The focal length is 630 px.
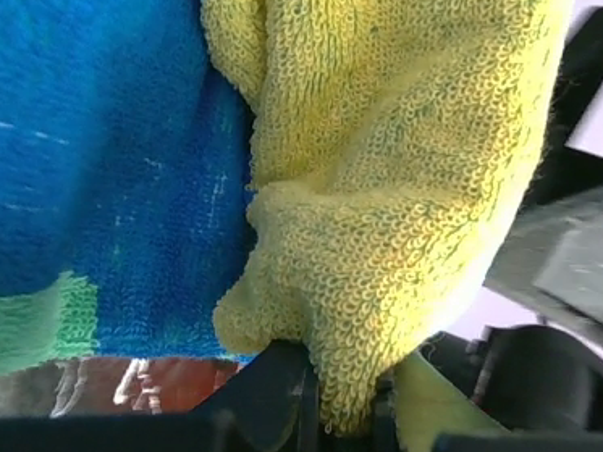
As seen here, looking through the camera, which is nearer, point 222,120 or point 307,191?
point 307,191

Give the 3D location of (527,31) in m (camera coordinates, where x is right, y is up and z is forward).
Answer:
(0.039, 0.034, 0.106)

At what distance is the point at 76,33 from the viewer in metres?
0.10

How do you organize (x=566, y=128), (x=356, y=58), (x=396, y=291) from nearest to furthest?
1. (x=396, y=291)
2. (x=356, y=58)
3. (x=566, y=128)

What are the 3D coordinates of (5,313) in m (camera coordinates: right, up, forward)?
(-0.046, -0.014, 0.102)

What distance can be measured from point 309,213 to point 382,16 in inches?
1.60

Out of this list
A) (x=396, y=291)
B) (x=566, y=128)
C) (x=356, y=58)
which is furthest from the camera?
(x=566, y=128)

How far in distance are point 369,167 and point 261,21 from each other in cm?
3.7

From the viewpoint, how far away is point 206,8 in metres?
0.12

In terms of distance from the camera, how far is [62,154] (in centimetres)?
10.5

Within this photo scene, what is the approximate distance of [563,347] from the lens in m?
0.35

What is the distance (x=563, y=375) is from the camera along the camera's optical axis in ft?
1.11

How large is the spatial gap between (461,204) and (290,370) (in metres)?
0.04

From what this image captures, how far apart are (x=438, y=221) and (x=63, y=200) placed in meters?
0.06

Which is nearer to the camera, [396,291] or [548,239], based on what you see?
[396,291]

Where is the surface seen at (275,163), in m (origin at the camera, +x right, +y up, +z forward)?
(-0.005, 0.012, 0.123)

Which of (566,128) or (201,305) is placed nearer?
(201,305)

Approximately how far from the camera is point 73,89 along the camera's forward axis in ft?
0.34

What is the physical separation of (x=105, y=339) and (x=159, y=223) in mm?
24

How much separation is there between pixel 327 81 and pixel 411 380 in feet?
0.19

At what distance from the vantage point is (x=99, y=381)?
0.494ft

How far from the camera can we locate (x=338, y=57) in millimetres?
118

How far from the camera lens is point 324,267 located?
10.0cm
